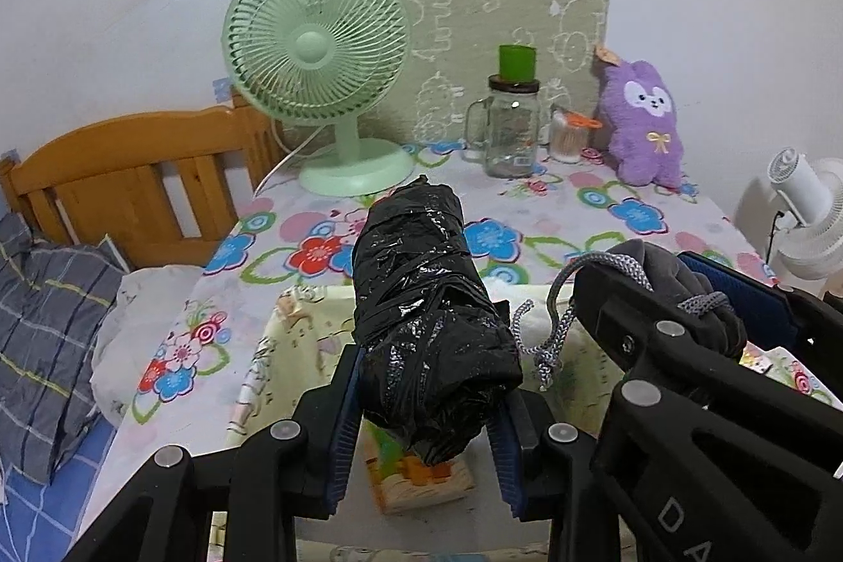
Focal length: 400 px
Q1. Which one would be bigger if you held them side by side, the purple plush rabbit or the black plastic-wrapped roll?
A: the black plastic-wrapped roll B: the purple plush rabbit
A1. B: the purple plush rabbit

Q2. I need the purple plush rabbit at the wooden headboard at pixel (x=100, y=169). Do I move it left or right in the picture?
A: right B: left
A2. B: left

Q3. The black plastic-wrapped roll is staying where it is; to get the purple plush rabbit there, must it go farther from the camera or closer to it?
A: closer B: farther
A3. A: closer

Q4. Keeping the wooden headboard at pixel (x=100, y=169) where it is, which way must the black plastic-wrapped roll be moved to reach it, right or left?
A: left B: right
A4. A: left

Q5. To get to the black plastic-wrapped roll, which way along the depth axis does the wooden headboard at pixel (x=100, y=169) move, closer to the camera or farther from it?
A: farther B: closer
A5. B: closer

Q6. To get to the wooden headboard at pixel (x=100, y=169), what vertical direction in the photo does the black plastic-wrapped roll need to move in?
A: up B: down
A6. A: up

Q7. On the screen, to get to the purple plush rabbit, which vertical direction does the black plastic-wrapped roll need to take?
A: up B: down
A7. A: up

